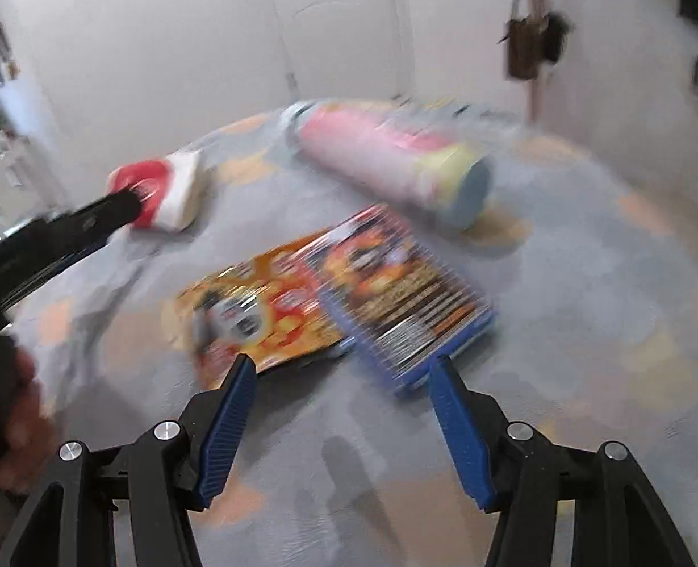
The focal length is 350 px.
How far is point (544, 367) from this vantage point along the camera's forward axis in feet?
0.488

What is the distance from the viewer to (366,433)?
0.145m

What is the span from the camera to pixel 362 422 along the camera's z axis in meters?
0.149

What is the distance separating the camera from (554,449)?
0.067 metres

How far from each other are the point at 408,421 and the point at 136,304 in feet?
0.619

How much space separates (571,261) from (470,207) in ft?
0.242

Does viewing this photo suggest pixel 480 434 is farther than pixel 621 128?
No

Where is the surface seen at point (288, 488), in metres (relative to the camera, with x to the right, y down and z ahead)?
(-0.026, 0.090, 0.133)

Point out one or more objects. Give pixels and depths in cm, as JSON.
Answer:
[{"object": "box", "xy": [403, 295], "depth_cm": 16.1}, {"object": "snack bag", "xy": [260, 318], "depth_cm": 17.1}]

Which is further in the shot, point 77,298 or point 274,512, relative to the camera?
point 77,298

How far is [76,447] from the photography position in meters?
0.061

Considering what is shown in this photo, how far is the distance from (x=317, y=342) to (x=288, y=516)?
0.271 ft

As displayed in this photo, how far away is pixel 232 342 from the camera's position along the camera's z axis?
0.165 meters

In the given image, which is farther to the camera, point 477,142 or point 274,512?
point 477,142

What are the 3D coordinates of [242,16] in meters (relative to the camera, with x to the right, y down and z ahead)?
(-0.601, -1.503, 1.481)

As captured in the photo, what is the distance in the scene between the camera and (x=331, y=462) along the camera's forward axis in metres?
0.139

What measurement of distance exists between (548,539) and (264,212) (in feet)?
0.811

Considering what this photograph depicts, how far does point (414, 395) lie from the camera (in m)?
0.153
